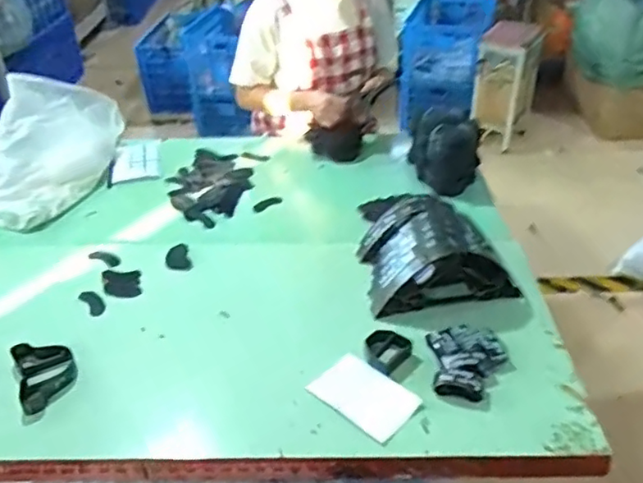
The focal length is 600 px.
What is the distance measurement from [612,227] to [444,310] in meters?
1.794

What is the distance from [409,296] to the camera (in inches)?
42.50

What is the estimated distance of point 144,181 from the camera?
1.471m

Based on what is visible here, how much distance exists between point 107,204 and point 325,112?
22.39 inches

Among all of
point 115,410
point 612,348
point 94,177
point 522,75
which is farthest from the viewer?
point 522,75

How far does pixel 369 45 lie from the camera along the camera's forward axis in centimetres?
163.5

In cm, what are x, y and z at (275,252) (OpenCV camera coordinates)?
(-9.6, 2.3, 126.4)

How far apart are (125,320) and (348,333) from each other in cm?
40.0

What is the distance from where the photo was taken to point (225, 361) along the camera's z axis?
1.078 metres

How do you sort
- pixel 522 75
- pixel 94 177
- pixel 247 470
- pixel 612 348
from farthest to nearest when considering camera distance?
pixel 522 75 → pixel 612 348 → pixel 94 177 → pixel 247 470

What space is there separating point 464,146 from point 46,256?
941 millimetres

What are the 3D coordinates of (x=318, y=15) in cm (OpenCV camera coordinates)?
(-0.8, -60.0, 159.2)

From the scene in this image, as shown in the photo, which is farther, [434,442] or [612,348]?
[612,348]

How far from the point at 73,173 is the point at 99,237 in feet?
0.892

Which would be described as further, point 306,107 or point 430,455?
point 306,107

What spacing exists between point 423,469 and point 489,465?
98 millimetres

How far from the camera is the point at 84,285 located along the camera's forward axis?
1125mm

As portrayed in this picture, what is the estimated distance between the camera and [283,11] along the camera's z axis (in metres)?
1.560

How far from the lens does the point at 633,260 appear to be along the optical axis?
85.66 inches

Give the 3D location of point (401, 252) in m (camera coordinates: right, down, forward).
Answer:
(0.148, 0.020, 1.107)

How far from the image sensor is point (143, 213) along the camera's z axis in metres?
1.365

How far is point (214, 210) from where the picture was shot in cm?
136.4
